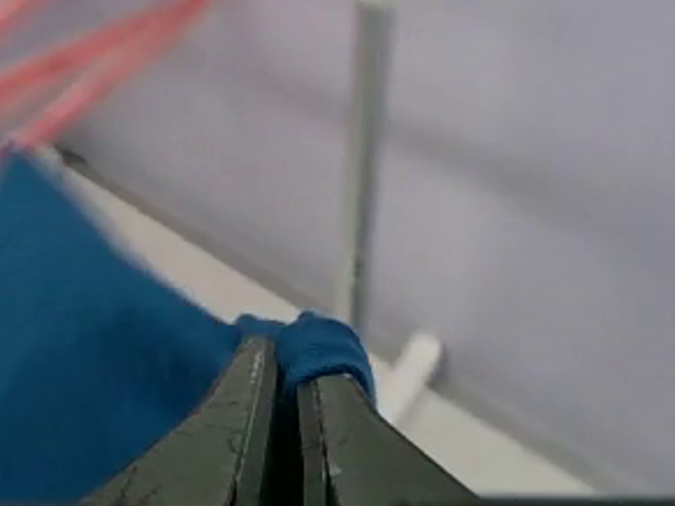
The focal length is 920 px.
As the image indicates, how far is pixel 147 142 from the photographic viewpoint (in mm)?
990

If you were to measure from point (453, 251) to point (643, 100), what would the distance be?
229 mm

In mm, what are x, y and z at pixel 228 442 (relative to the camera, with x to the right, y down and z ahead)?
(-12, 20, 96)

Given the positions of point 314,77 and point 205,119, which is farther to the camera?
point 205,119

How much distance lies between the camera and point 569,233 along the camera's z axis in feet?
2.329

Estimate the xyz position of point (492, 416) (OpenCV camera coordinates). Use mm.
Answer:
(139, 147, 838)

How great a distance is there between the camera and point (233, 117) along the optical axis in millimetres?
880

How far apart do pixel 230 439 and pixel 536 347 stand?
2.360ft

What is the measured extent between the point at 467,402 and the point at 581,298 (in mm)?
167

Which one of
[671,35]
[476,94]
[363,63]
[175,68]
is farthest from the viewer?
[175,68]

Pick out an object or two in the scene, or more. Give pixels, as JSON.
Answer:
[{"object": "t-shirt", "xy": [40, 349]}]

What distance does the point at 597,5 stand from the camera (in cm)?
60.1

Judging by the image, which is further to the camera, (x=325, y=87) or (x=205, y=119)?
(x=205, y=119)

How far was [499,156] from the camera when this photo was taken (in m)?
0.713

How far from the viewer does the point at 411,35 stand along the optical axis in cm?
70.2

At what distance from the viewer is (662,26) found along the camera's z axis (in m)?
0.584

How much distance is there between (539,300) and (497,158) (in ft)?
0.421

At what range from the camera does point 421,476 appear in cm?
8.7
